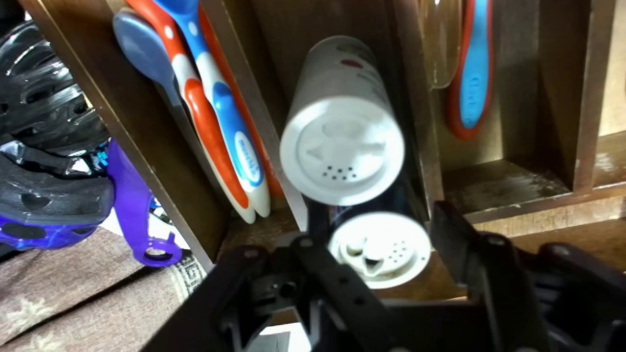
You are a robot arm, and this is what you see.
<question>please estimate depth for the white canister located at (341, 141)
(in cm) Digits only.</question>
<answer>11.3</answer>
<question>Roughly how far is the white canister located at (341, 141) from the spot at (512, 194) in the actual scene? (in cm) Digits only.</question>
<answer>12.5</answer>
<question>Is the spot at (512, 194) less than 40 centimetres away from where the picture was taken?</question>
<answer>yes</answer>
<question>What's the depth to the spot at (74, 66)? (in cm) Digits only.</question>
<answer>15.7</answer>
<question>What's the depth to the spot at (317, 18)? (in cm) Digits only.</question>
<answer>17.4</answer>
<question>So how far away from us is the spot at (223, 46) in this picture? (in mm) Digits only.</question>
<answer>148</answer>
